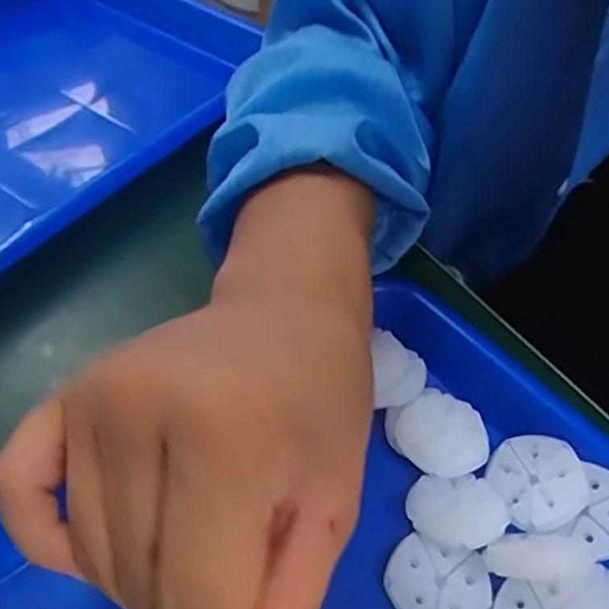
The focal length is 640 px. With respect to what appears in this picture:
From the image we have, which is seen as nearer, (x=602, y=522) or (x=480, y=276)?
(x=602, y=522)

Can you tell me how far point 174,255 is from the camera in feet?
1.190

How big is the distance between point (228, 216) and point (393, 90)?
97 mm

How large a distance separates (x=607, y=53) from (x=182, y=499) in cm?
21.2

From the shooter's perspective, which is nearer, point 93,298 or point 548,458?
point 548,458

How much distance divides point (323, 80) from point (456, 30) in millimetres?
64

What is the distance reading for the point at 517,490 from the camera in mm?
265

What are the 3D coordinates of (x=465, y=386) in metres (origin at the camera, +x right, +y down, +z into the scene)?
(0.078, 0.040, 0.315)

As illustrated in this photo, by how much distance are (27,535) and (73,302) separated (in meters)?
0.176

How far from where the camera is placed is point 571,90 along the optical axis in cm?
28.2

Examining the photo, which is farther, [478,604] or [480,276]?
[480,276]

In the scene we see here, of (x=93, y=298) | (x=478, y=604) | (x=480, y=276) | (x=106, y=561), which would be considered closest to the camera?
(x=106, y=561)

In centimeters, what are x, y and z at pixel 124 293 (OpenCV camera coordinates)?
(-9.7, -0.6, 34.1)

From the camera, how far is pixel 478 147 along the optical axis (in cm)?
31.1

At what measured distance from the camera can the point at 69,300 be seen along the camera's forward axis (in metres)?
0.333

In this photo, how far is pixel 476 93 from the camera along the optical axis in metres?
0.299

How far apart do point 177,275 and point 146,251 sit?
0.029m

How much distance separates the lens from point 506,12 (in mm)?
273

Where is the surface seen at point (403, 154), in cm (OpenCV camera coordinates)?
(4.5, -6.9, 30.3)

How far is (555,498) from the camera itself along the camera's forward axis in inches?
10.19

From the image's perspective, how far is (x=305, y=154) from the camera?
0.869 feet

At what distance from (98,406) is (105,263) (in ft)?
0.663

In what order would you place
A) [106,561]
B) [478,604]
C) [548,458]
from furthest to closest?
[548,458] → [478,604] → [106,561]
